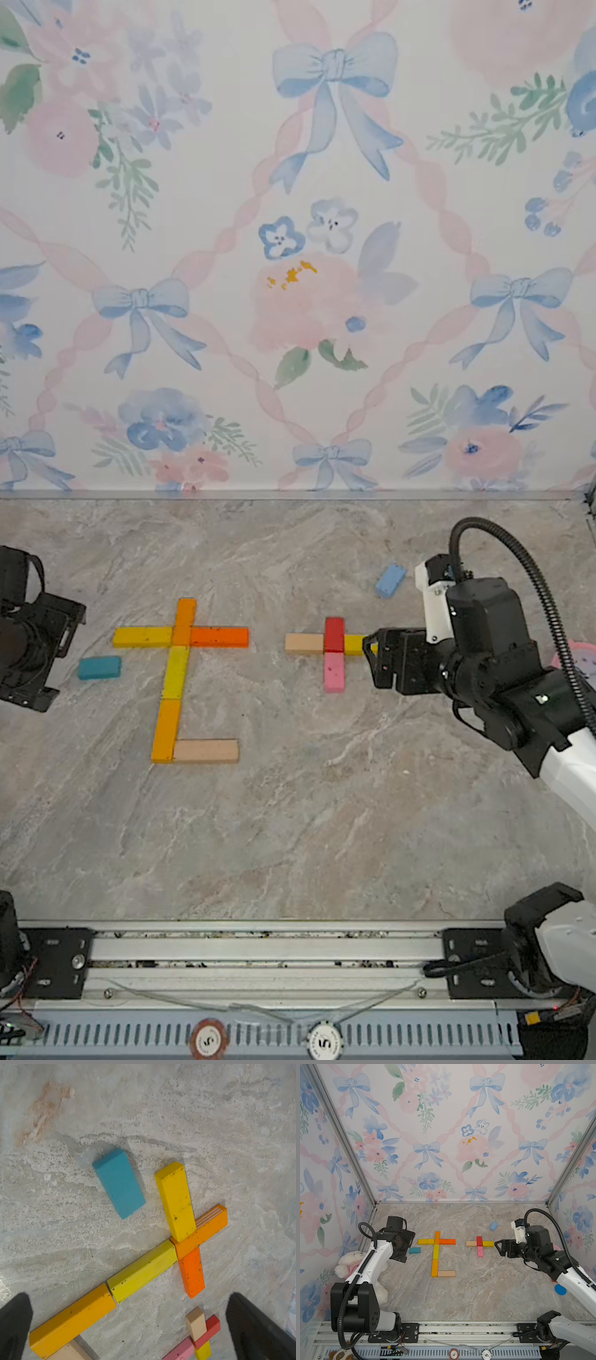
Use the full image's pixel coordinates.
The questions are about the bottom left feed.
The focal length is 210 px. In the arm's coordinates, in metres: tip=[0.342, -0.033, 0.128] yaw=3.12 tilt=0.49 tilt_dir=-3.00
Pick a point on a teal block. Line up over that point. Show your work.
Teal block: pixel (118, 1182)
Going straight down, the gripper lands at: (72, 1198)
Gap right in the picture ≈ 0.038 m
Gap up in the picture ≈ 0.013 m
Picture right, in the arm's axes = (cos(yaw), sin(yaw)) = (cos(3.12), sin(3.12)) = (-1.000, 0.022)
Picture up, in the arm's axes = (-sin(yaw), cos(yaw)) = (-0.022, -1.000)
Move = gap right × picture right + gap up × picture up = 0.038 × (-1.000, 0.022) + 0.013 × (-0.022, -1.000) = (-0.038, -0.012) m
Goal = tip + move = (0.342, -0.033) + (-0.038, -0.012) = (0.304, -0.045) m
Length of the move = √((-0.038)² + (-0.012)²) = 0.040 m
Already lined up (within 0.02 m)? 0.040 ≥ 0.02, so no
